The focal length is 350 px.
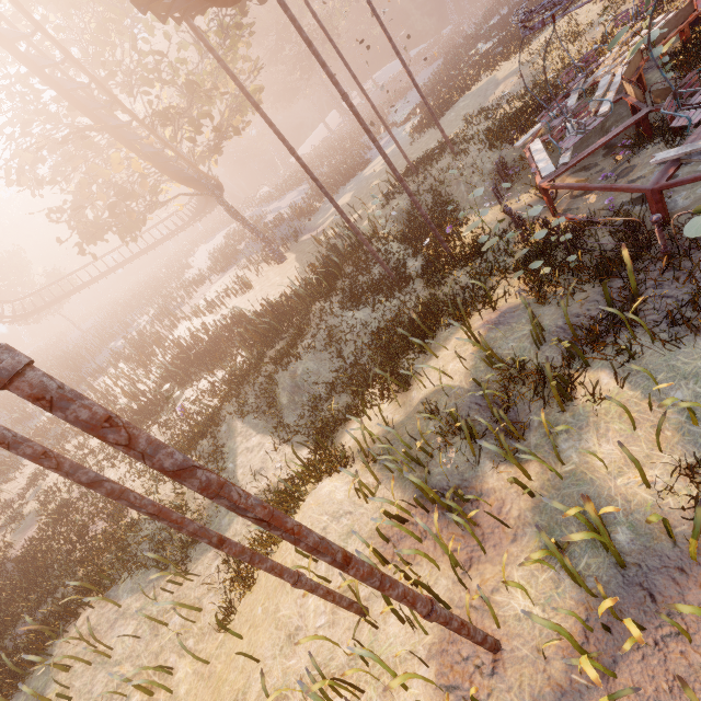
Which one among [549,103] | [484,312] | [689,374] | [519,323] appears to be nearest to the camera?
[689,374]

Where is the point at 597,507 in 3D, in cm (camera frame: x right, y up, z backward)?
(331, -211, -470)

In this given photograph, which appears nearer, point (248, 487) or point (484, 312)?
point (484, 312)

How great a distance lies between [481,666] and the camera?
13.4 feet

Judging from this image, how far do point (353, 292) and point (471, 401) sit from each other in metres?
7.00

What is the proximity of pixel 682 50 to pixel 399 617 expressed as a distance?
15.8 m

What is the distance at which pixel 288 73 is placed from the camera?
1967 inches

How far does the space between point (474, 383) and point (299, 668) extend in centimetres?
583

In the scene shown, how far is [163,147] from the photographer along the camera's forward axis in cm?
1631

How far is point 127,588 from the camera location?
9.55 m

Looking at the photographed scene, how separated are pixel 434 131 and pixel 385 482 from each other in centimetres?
2306

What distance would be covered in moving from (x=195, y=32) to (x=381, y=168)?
61.0ft

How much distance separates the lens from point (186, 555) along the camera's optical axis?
9.40 m

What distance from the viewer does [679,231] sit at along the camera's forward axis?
6.37m

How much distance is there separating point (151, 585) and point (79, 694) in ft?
7.33

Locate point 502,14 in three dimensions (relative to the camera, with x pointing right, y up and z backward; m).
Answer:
(16.60, 36.73, -38.34)

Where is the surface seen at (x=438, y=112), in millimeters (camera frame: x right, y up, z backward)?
(6096, 16472, -24234)

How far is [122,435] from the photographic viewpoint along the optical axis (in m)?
1.98

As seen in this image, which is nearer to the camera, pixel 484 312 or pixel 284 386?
pixel 484 312

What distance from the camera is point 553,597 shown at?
4332mm

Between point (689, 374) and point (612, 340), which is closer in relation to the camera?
point (689, 374)

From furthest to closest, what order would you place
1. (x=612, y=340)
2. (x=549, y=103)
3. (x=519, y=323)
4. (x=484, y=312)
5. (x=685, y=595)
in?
1. (x=549, y=103)
2. (x=484, y=312)
3. (x=519, y=323)
4. (x=612, y=340)
5. (x=685, y=595)

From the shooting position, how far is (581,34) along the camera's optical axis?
638 inches
